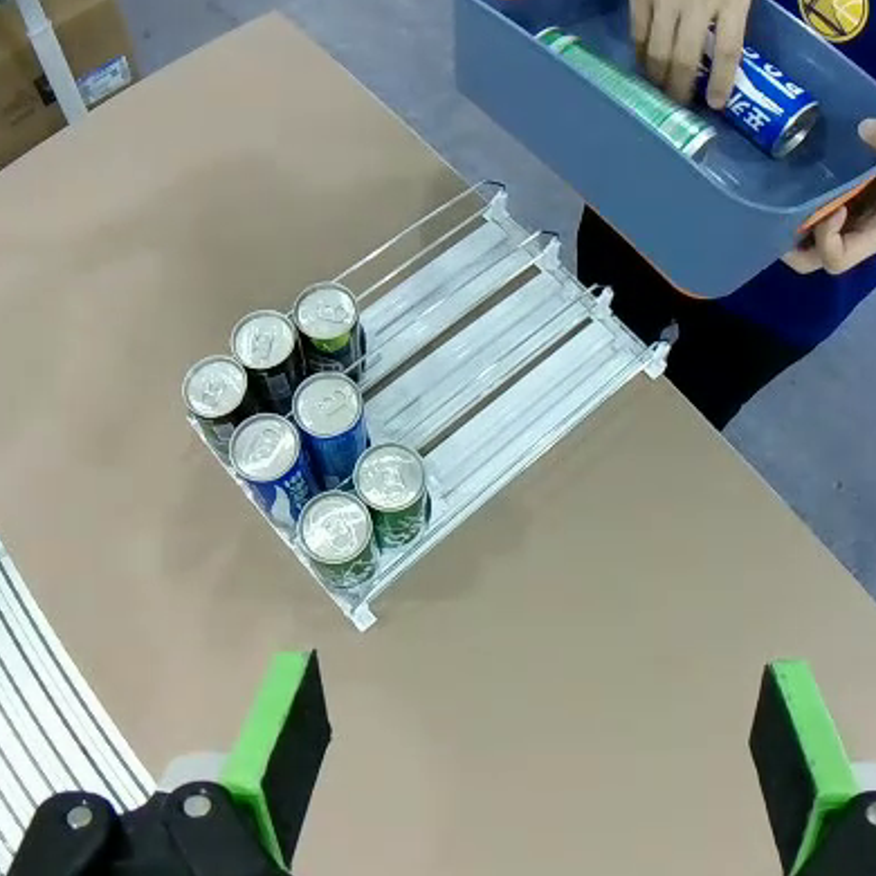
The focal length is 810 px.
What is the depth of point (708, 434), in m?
0.756
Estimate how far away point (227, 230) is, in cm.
77.5
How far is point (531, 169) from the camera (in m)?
1.933
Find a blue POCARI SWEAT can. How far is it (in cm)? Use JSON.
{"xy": [266, 452], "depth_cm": 55.6}
